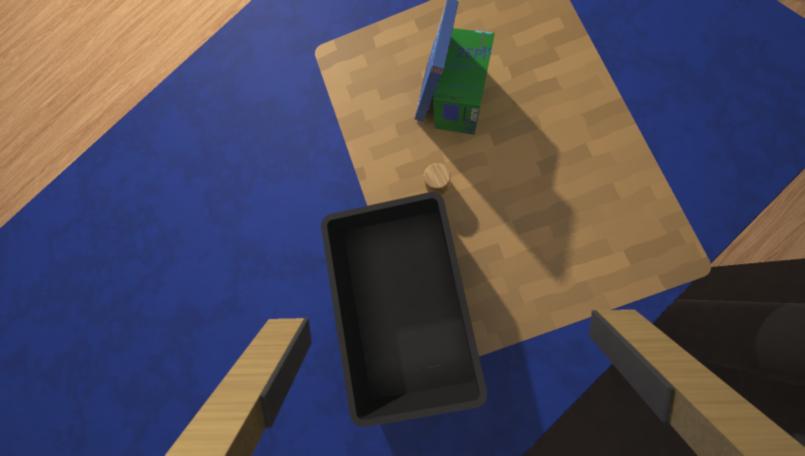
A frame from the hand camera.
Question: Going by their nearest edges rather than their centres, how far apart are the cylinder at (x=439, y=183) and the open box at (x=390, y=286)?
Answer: 1.5 centimetres

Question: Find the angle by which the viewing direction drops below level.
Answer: 78°

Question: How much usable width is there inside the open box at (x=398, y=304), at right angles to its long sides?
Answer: 11.2 centimetres

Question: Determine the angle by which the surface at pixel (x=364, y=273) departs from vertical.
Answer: 90°

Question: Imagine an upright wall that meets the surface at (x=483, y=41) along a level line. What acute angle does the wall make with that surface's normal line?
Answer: 0°

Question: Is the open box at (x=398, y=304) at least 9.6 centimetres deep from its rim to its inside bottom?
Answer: Nope

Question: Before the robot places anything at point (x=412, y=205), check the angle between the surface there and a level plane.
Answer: 89°

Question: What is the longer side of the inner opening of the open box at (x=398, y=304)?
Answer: 18.7 centimetres

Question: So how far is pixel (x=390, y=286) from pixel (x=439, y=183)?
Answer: 12.6 centimetres

